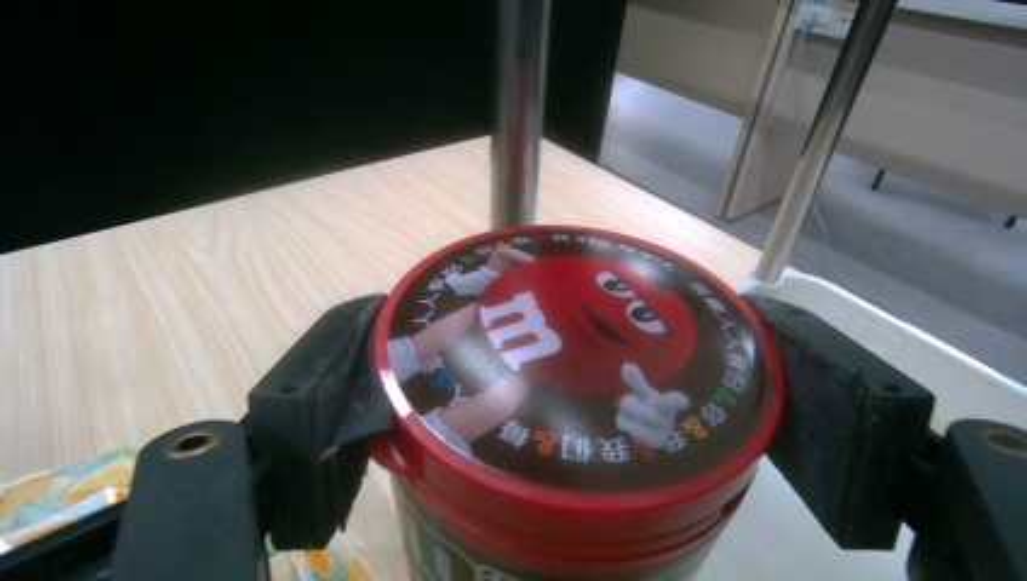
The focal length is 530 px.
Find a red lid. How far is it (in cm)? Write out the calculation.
Location: (570, 352)
Endpoints: (382, 378), (781, 395)
Span in the image = sqrt((781 - 382)**2 + (395 - 378)**2) = 399 px
Actual span ~ 5.6 cm
Depth = focal length * actual span / span in the image = 530 * 5.6 / 399 = 7.4 cm
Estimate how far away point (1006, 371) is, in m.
1.158
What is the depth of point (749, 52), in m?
1.342
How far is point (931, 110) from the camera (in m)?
1.144
